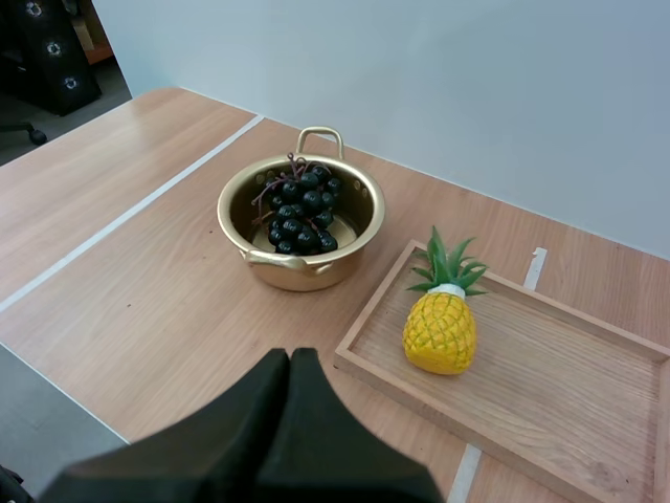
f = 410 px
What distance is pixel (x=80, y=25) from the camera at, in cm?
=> 204.0
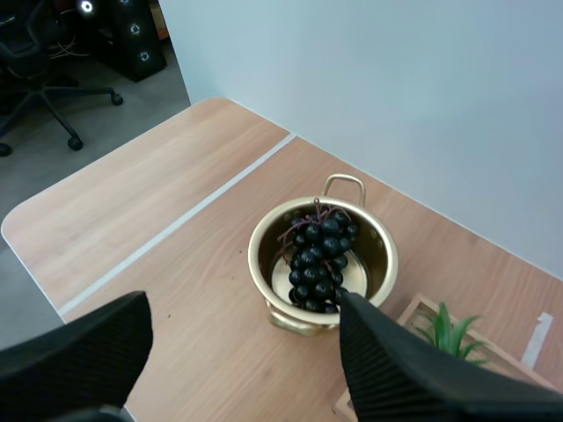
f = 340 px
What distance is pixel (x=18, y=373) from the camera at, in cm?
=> 6.2
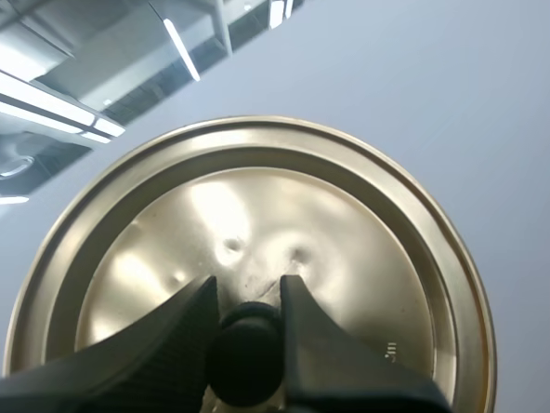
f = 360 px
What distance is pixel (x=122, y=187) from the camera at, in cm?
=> 14.1
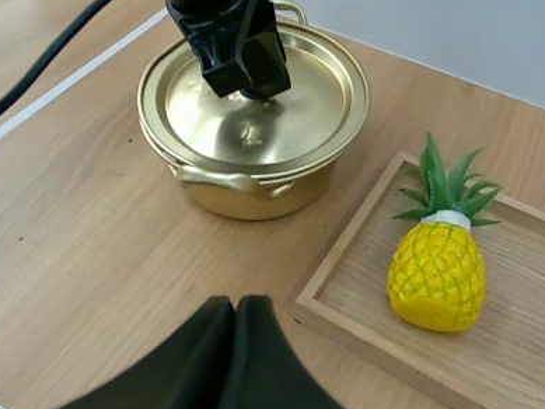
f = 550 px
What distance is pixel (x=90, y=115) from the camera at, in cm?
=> 49.8
